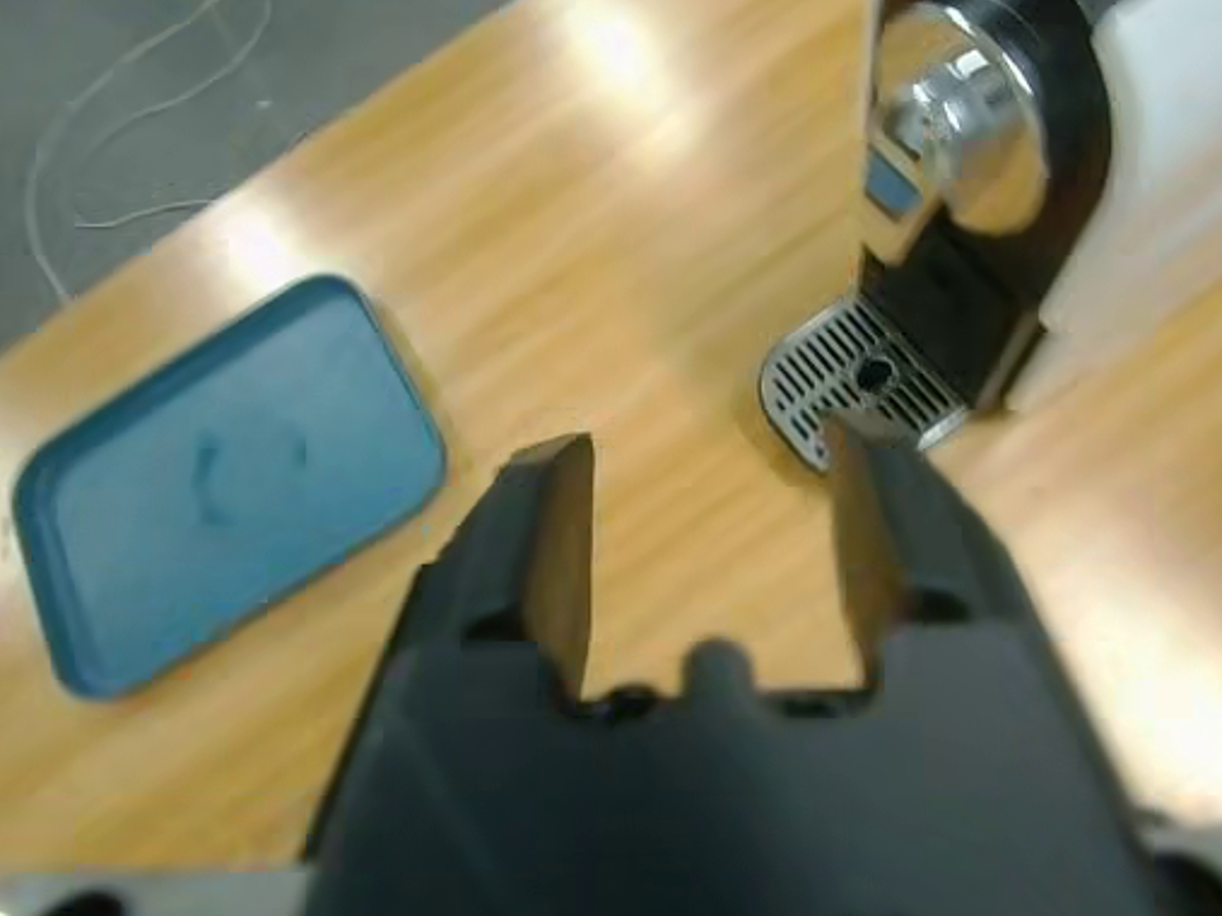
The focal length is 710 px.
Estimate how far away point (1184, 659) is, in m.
0.310
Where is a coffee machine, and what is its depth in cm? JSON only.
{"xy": [1078, 136], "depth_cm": 17.6}
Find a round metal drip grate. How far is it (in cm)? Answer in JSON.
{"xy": [852, 384], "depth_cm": 33.9}
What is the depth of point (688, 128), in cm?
42.0
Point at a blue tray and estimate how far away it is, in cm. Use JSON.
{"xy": [222, 488], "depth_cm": 39.9}
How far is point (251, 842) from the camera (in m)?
0.344
